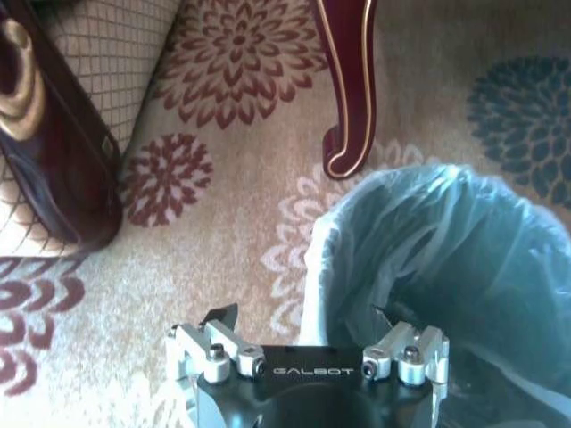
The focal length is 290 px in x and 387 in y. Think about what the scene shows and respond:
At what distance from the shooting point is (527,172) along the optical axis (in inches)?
24.88

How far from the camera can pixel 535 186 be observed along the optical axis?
0.614 meters

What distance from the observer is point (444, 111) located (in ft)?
2.436

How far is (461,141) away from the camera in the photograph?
0.687 metres

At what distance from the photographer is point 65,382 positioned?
526 mm

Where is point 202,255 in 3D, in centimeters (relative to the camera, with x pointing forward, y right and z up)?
(62.4, -18.9, -6.3)

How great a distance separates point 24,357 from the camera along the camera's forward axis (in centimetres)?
55.2

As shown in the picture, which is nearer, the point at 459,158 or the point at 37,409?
the point at 37,409

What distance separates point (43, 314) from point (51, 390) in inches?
5.05

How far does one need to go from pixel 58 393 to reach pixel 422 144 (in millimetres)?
842

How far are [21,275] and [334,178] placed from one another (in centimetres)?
72.1

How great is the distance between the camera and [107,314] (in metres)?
0.581

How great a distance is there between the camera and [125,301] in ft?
1.932

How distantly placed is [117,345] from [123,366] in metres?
0.037

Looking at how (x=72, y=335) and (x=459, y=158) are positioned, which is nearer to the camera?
(x=72, y=335)

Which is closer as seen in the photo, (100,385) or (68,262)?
(100,385)

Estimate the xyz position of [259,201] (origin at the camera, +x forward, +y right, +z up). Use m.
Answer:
(0.680, -0.072, 0.025)
